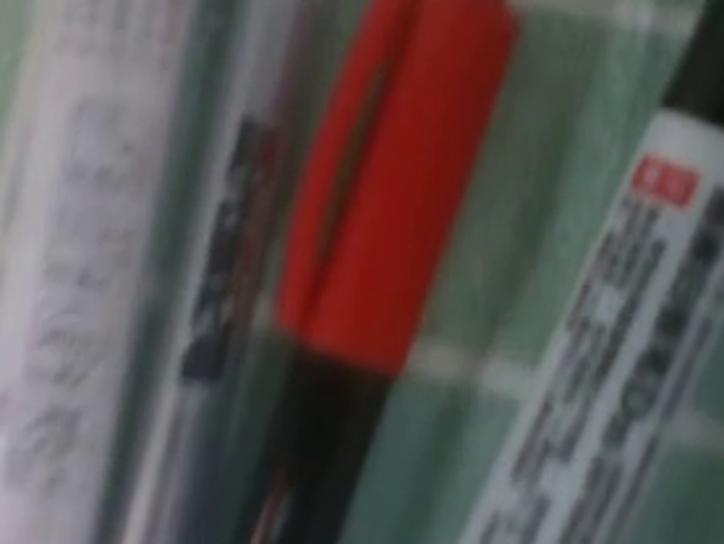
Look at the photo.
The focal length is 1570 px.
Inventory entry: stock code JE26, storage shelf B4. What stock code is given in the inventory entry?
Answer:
The stock code given in the inventory entry is JE26.
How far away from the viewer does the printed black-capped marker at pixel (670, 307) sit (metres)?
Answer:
0.155 m
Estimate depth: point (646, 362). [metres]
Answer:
0.155 m
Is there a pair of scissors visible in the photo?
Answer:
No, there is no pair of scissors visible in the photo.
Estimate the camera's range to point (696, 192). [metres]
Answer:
0.154 m
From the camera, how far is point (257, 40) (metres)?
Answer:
0.182 m
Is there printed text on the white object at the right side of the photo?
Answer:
Yes, the white object at the right side bears printed text.
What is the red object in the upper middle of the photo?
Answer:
The red object in the upper middle is the cap of a pen or marker.
